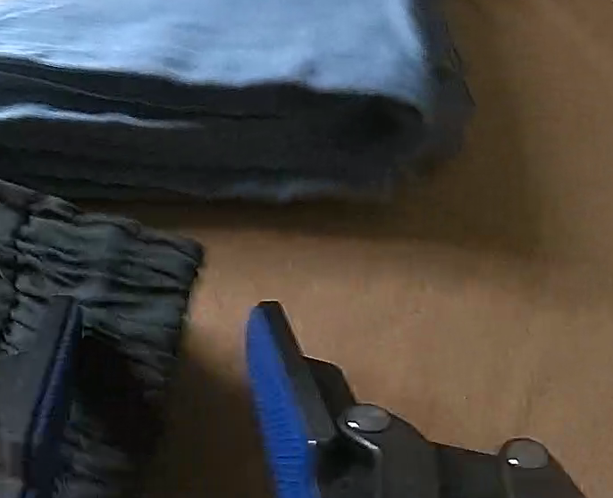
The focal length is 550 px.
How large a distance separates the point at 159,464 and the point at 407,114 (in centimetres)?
12.9

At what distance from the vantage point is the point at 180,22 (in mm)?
176

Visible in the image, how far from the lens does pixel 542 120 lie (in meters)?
0.231

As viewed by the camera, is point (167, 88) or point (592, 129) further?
point (592, 129)

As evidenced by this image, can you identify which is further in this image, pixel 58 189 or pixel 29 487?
pixel 58 189

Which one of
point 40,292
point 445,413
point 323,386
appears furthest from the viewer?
point 445,413

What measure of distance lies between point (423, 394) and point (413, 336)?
0.020 m

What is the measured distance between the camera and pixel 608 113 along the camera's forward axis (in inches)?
9.39

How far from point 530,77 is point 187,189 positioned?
0.577ft

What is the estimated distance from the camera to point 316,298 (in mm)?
180

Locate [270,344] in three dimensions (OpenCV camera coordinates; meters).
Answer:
(-0.007, 0.019, 0.108)

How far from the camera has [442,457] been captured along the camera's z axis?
0.287 ft

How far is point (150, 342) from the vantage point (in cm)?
13.8

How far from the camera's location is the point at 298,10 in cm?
17.9

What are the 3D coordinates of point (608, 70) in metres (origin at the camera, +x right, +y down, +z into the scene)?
(0.172, -0.085, 0.253)

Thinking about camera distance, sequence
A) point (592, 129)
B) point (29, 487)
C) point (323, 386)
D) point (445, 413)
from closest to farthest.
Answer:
point (29, 487)
point (323, 386)
point (445, 413)
point (592, 129)

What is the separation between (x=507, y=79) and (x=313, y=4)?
11.1cm

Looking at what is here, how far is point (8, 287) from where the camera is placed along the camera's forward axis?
0.136m

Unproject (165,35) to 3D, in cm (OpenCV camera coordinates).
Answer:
(-4.6, -7.3, 17.1)

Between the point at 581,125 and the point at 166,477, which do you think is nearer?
the point at 166,477

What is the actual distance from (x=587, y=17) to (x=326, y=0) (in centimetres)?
19.2

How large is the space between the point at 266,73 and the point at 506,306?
118 millimetres

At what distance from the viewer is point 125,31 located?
0.560ft
